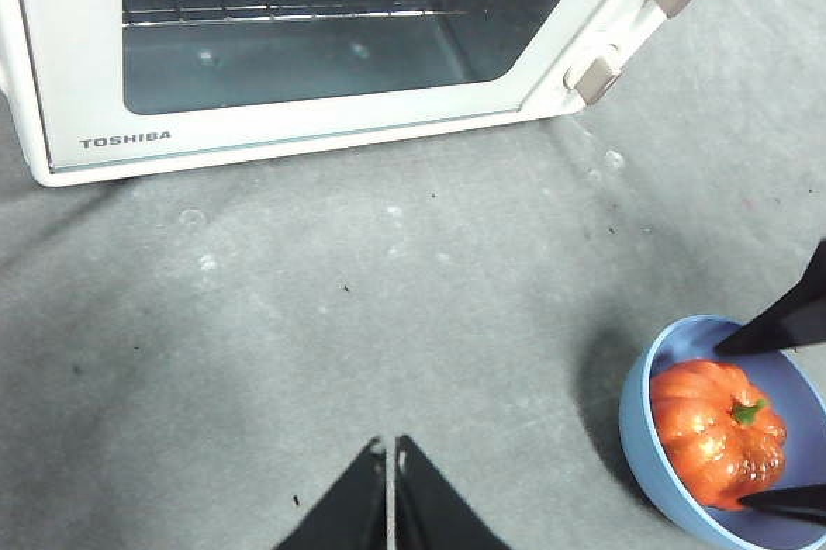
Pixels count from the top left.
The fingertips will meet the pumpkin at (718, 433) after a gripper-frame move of 0.174 m to the right, 0.116 m down and 0.194 m forward.
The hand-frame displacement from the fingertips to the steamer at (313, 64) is 0.053 m to the left, 0.071 m up and 0.342 m forward.
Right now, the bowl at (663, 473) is 0.257 m from the gripper tips.
